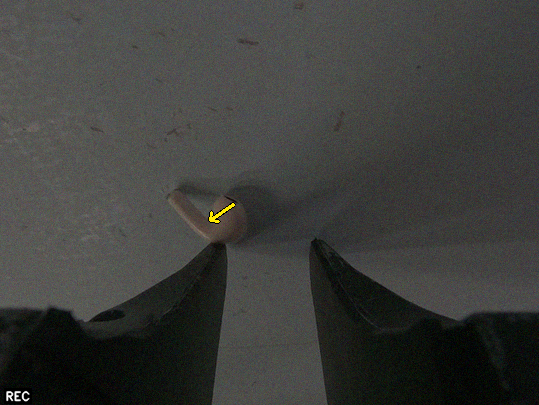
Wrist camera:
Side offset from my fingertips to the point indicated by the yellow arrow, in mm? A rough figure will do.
23 mm to the left
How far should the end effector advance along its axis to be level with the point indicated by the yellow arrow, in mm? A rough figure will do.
5 mm
